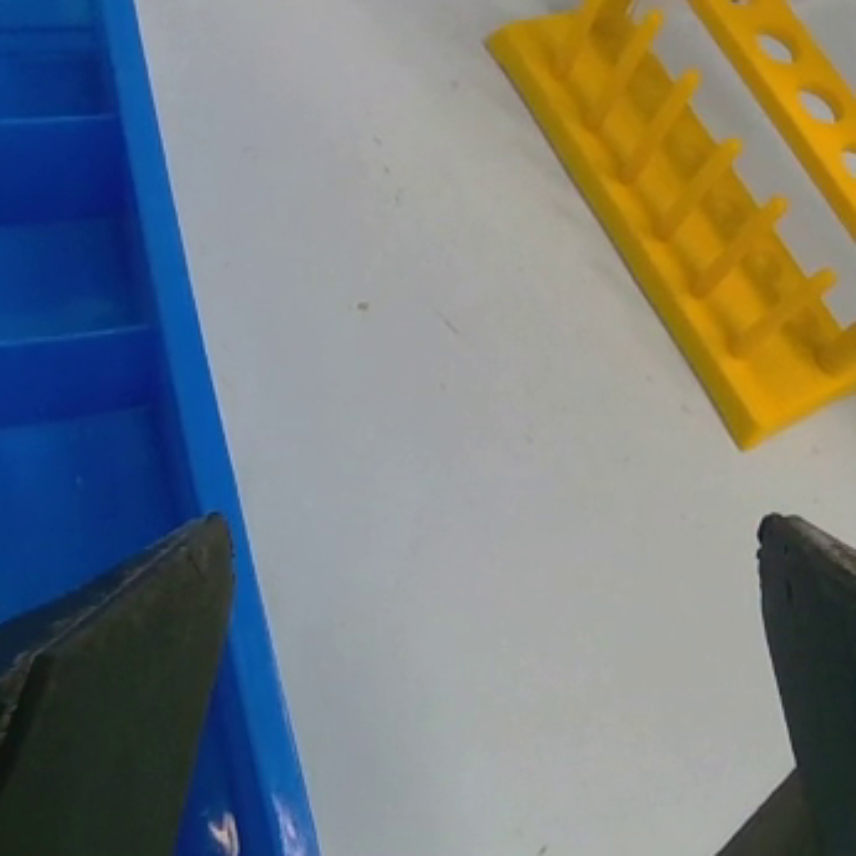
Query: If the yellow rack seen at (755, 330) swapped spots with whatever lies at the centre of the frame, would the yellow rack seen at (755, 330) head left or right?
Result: left
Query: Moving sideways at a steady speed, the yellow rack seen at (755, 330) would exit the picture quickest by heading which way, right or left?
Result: right
